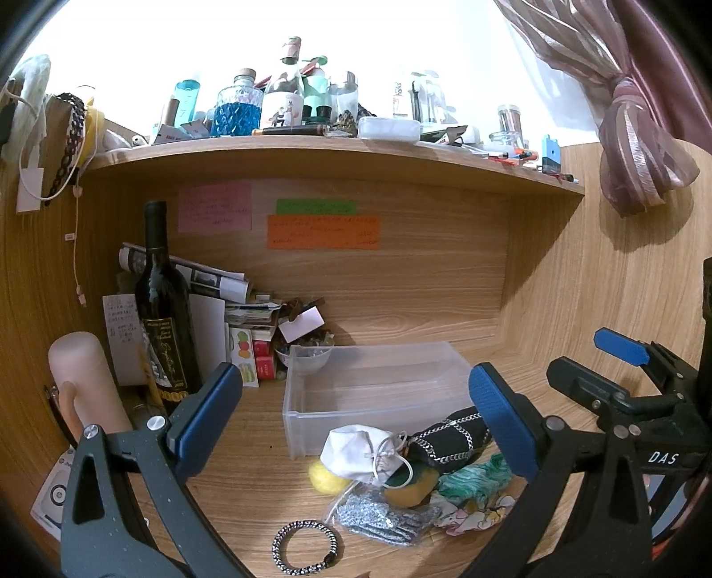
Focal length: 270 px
Of the two, the spot at pixel (566,401) and the spot at pixel (534,284), which one is farther back?
the spot at pixel (534,284)
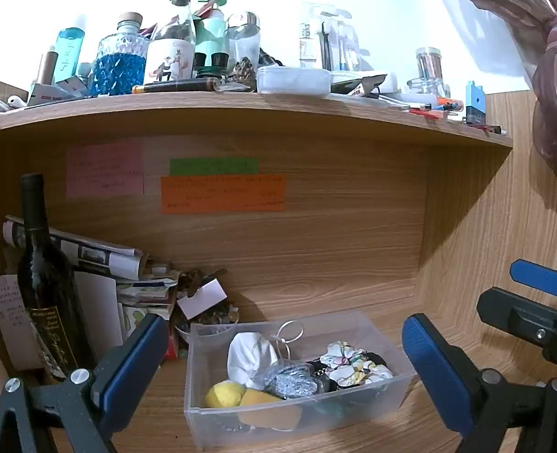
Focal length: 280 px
Of the two, the spot at pixel (292,403) and the spot at pixel (347,275), which one is farther back?
the spot at pixel (347,275)
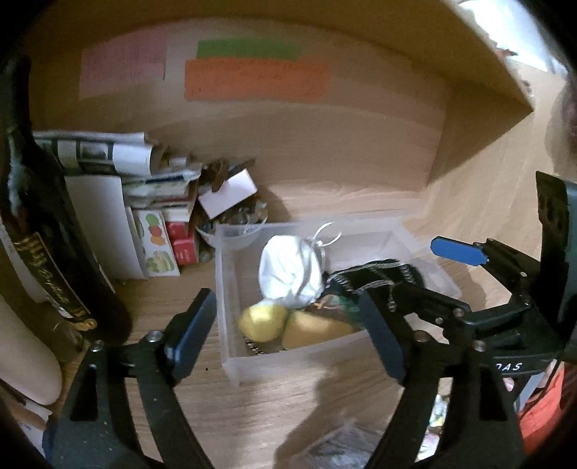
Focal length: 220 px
Of the two, the spot at pixel (144,326) and the spot at pixel (210,398), which one is farther back?
the spot at pixel (144,326)
